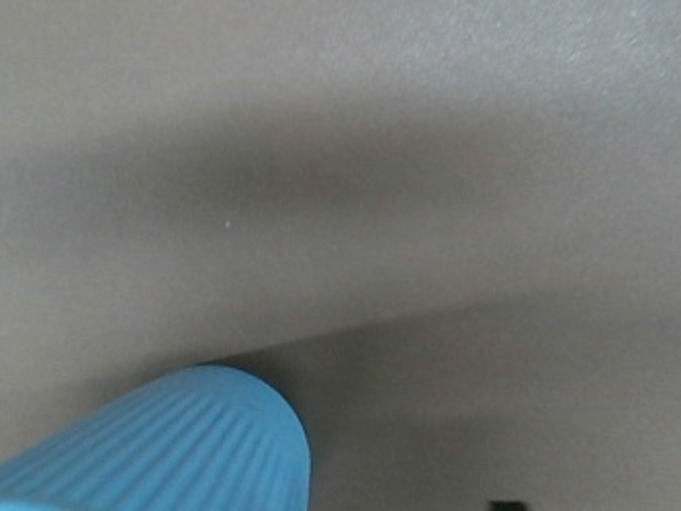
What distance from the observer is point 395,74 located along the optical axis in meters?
0.206

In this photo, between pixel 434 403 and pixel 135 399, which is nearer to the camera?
pixel 135 399

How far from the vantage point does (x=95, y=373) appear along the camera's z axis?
233 mm

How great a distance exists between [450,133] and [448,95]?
0.033 feet

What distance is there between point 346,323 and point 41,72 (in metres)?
0.108

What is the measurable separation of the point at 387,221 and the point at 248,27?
2.48 inches

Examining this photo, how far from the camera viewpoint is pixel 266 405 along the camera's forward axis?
0.211 meters

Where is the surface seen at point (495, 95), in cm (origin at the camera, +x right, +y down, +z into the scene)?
(4.0, -4.2, 20.3)

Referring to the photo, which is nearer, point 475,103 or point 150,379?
point 475,103

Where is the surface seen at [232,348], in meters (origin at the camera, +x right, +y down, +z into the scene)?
(-0.030, 0.026, 0.226)

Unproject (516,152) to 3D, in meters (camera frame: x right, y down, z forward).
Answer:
(0.046, -0.027, 0.205)

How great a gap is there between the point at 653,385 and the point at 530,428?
0.116 feet

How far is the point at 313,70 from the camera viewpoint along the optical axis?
0.209 meters

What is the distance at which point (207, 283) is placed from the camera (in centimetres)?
22.4

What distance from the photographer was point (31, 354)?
235mm

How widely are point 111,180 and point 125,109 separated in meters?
0.020

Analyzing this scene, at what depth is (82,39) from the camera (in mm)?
215

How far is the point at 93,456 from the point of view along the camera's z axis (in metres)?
0.151

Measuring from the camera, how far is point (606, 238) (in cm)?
20.6

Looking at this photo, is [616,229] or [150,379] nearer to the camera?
[616,229]

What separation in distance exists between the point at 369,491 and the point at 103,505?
0.110 metres
